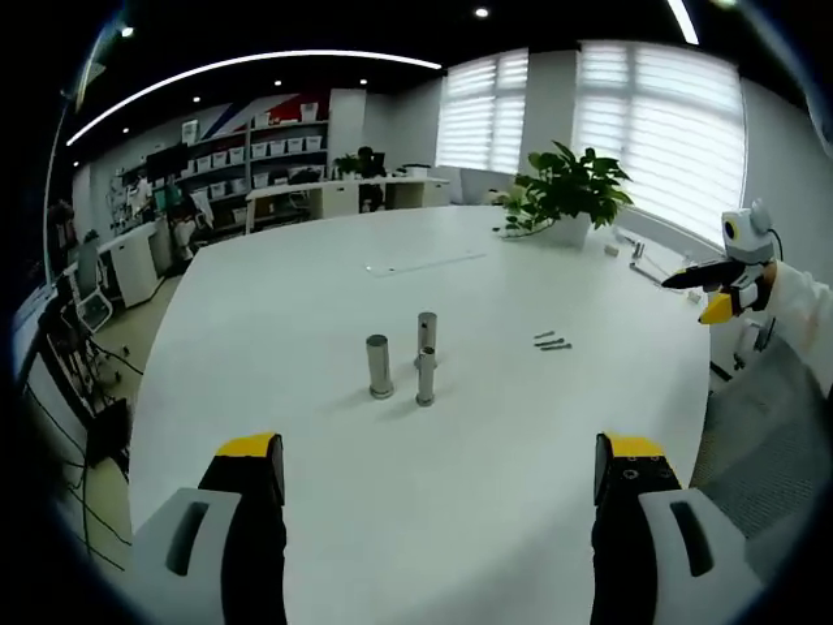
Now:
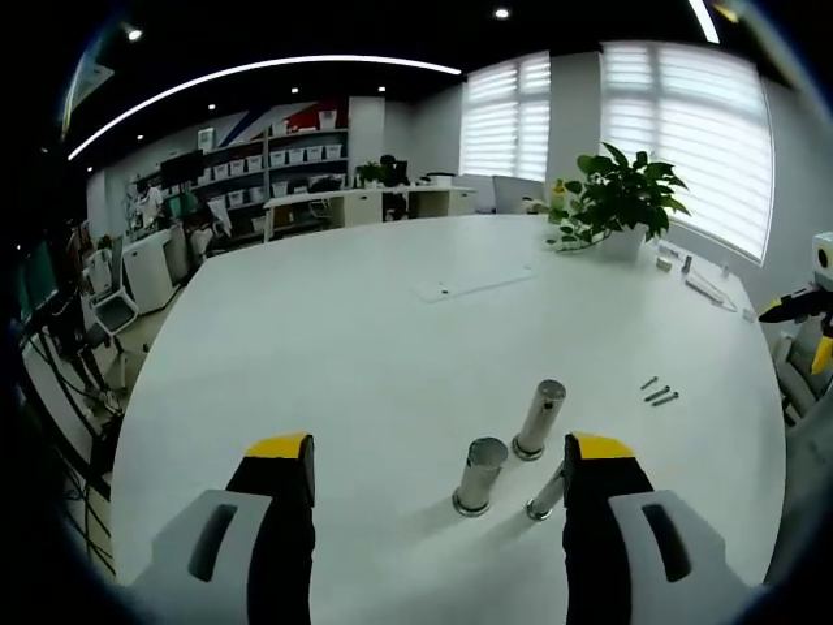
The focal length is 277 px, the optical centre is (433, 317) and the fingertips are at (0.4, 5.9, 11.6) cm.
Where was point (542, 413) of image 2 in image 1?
[421, 332]
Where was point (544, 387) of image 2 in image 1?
[422, 315]
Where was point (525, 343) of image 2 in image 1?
[445, 304]
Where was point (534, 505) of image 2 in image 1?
[418, 394]
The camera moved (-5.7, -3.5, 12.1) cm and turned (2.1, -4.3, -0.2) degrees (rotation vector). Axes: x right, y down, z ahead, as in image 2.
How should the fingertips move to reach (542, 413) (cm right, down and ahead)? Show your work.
Match in image 1: (421, 332)
Lens distortion: too large to triangulate
Depth ≈ 15.8 cm
Right of the camera ≈ 6.8 cm
Down from the camera ≈ 6.0 cm
From the fingertips = (right, down, depth) - fingertips = (6.8, 6.0, 15.8) - (0.4, 5.9, 11.6) = (6.4, 0.1, 4.2) cm
Is that point where the fingertips would close? no
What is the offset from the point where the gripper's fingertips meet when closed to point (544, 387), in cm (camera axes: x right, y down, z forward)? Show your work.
Match in image 1: (422, 315)
Lens distortion: too large to triangulate
Depth ≈ 15.9 cm
Right of the camera ≈ 6.9 cm
Down from the camera ≈ 4.3 cm
From the fingertips = (right, down, depth) - fingertips = (6.9, 4.3, 15.9) - (0.4, 5.9, 11.6) = (6.5, -1.6, 4.3) cm
Is that point where the fingertips would close? no
